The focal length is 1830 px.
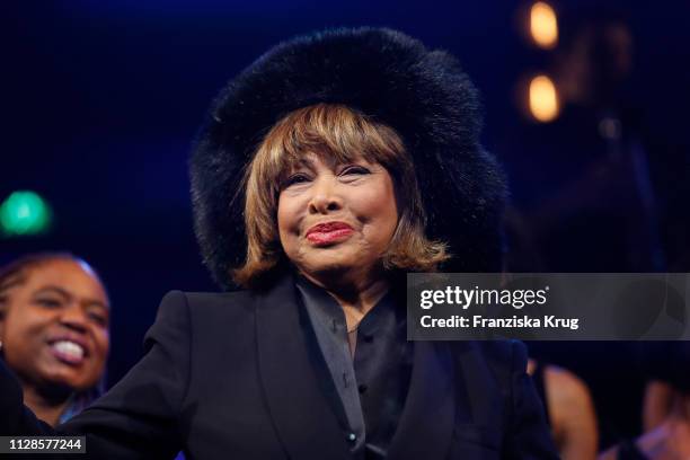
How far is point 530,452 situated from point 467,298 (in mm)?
352

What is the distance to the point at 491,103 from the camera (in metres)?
5.87

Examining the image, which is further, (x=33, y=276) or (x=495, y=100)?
(x=495, y=100)

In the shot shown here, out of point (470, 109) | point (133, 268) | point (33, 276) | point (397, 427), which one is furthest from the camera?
point (133, 268)

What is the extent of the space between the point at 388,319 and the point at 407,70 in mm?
473

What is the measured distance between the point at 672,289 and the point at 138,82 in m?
2.45

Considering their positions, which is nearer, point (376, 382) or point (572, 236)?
point (376, 382)

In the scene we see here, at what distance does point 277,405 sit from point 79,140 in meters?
3.03

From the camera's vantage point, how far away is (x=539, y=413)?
121 inches

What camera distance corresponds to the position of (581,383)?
4633 mm

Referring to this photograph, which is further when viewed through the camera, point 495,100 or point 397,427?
point 495,100

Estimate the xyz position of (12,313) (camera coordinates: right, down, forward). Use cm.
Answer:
(-78, 20, 433)

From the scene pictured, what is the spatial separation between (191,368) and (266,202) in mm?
398

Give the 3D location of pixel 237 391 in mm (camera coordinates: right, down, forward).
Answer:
(-166, 250, 2830)

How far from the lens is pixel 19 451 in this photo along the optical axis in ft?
8.46

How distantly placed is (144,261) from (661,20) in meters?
1.72

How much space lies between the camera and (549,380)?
460 cm

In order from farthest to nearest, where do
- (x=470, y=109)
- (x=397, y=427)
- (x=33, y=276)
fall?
(x=33, y=276)
(x=470, y=109)
(x=397, y=427)

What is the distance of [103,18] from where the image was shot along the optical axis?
547 centimetres

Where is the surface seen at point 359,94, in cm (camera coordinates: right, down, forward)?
(2, -24, 320)

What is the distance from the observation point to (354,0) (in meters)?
5.56

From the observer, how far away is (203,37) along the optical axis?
5.86 metres

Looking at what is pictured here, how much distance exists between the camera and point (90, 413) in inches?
107
